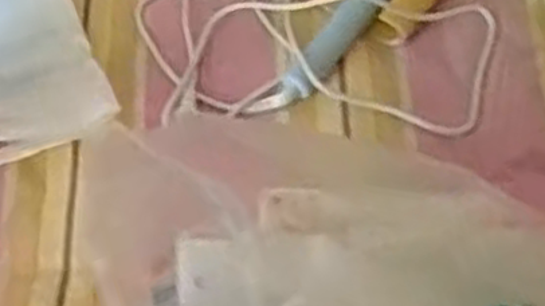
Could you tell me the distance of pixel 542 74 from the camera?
850 mm

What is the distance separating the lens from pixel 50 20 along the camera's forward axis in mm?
932

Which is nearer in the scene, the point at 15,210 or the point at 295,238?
the point at 295,238

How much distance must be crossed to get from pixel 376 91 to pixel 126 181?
24.2cm

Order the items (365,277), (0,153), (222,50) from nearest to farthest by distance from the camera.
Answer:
(365,277), (0,153), (222,50)

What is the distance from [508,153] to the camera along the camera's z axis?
0.816 metres

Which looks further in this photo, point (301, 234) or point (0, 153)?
point (0, 153)

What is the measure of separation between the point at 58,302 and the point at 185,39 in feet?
0.913

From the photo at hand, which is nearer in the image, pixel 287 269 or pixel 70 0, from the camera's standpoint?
pixel 287 269

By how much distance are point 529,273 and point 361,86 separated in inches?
12.33

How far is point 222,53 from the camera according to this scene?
2.911 feet

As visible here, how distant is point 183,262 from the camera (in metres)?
0.621

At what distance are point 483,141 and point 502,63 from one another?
88 millimetres

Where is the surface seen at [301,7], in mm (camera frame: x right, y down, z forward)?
(28, -140, 890)

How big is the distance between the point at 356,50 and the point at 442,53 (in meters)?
0.082

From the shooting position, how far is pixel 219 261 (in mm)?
614

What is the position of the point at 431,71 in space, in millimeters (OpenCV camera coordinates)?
(150, -77, 870)

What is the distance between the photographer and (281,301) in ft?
1.988

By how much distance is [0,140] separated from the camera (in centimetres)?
79.7

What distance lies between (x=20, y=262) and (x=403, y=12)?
1.355ft

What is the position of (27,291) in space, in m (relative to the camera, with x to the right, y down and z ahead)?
(-0.200, 0.114, 0.788)

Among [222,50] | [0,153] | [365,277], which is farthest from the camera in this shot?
[222,50]

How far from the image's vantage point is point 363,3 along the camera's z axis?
878 mm
